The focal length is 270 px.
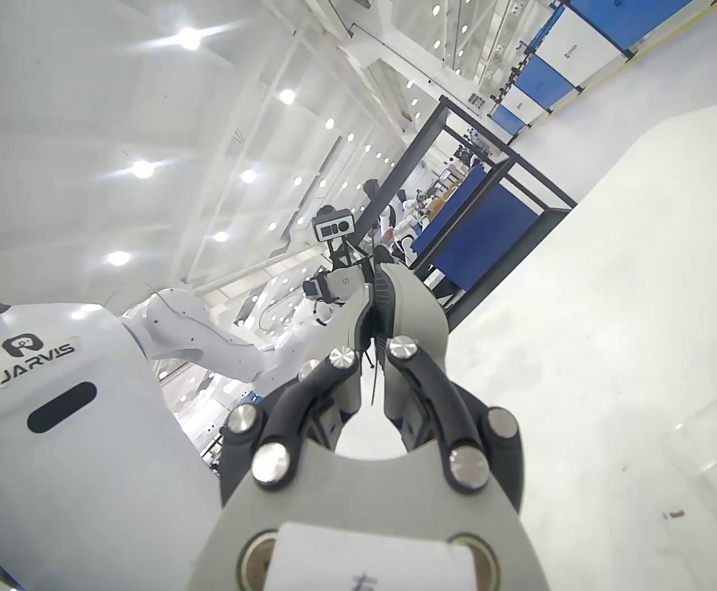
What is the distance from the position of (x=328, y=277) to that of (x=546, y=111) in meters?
5.96

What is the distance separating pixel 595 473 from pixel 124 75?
13.495ft

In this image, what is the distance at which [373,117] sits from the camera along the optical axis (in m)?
6.20

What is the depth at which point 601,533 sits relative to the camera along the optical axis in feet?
0.54

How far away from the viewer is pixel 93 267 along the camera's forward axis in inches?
124.39

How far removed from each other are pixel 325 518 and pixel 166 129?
14.170 feet

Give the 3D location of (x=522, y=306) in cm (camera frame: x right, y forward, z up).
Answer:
(25.6, 44.5, -3.9)

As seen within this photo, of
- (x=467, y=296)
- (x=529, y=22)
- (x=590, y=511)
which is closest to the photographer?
(x=590, y=511)

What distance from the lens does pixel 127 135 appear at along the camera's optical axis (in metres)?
2.73

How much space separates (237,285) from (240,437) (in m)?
6.24

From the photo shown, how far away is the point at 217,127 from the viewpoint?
3.58 m

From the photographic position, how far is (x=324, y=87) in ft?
15.58

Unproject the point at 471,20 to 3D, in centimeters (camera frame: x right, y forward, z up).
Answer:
(190.9, 478.0, 495.3)

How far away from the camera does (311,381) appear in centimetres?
7.7

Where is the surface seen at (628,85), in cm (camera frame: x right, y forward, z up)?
(273.7, 262.8, 210.1)

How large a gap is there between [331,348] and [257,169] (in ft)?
17.57

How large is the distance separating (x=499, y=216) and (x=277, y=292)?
5.60 metres

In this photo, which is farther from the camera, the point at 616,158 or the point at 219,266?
the point at 219,266

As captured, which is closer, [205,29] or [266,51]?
[205,29]

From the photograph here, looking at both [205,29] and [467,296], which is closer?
[467,296]

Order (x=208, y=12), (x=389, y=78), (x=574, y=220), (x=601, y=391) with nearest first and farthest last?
1. (x=601, y=391)
2. (x=574, y=220)
3. (x=208, y=12)
4. (x=389, y=78)

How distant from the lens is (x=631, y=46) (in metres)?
2.86

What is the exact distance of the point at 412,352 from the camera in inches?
3.26
